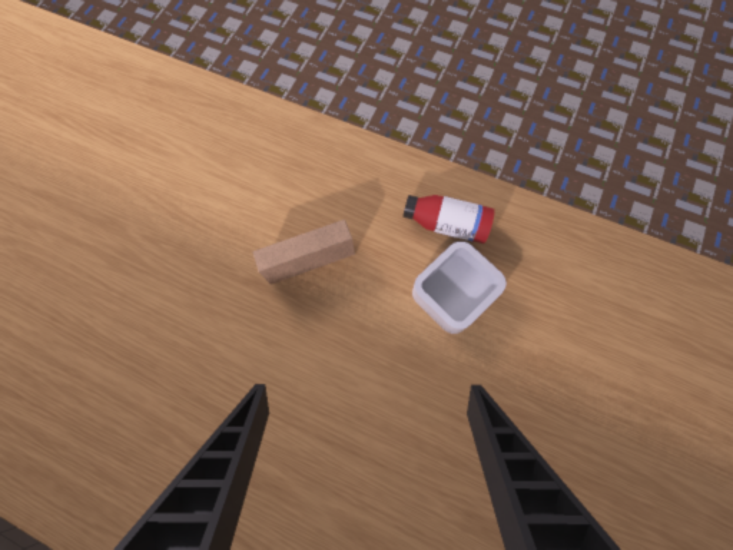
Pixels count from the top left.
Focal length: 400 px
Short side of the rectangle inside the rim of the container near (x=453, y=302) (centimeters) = 7 cm
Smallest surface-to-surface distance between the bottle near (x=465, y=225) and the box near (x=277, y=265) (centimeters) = 7 cm
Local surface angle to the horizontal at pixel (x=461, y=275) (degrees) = 0°
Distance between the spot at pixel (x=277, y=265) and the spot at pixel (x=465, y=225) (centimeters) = 23 cm
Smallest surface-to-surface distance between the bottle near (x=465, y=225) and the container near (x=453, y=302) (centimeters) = 1 cm
